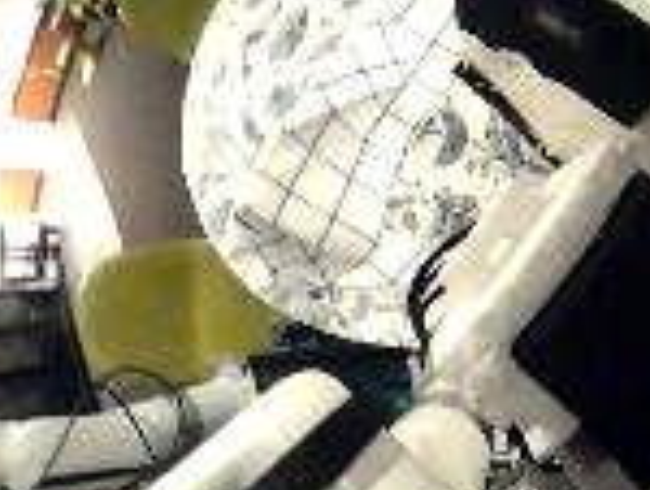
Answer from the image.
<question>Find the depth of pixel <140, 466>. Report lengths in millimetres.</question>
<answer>The camera is 329 mm from pixel <140, 466>.</answer>
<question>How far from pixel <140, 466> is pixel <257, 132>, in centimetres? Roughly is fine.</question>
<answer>I'd say 53 cm.</answer>
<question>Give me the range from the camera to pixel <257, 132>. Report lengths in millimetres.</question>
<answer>Its depth is about 548 mm.</answer>
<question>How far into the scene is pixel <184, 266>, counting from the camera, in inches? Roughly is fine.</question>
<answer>Roughly 43 in from the viewpoint.</answer>
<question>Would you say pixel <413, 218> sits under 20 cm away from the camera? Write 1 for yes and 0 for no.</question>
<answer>0</answer>
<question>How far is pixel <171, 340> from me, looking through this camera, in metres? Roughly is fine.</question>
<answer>That's 1.02 m.</answer>
